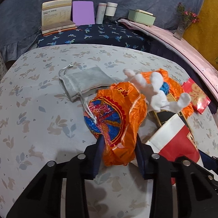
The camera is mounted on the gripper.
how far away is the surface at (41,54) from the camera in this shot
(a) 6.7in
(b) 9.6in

(b) 9.6in

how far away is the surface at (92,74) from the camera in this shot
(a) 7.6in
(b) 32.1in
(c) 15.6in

(a) 7.6in

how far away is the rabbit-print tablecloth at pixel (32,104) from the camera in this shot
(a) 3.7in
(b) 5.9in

(b) 5.9in

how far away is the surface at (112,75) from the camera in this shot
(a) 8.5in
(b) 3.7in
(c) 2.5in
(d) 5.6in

(a) 8.5in

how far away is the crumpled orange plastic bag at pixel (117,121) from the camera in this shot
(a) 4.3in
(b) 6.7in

(a) 4.3in

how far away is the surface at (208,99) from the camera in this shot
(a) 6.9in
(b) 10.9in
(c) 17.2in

(a) 6.9in

